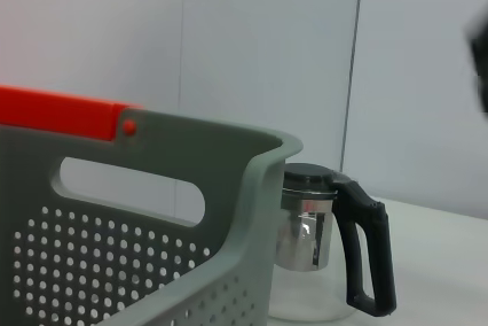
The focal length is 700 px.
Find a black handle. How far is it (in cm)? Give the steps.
Pixel: (353, 208)
Edge pixels: (355, 181), (376, 316)
Size in the image = sqrt((376 - 355)^2 + (316 - 181)^2) = 137 px
Actual size ≈ 11.0 cm
Distance = focal length * actual size / size in the image = 700 * 11.0 / 137 = 56.2 cm
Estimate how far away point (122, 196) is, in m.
0.618
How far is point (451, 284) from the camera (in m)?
0.697
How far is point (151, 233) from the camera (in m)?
0.419
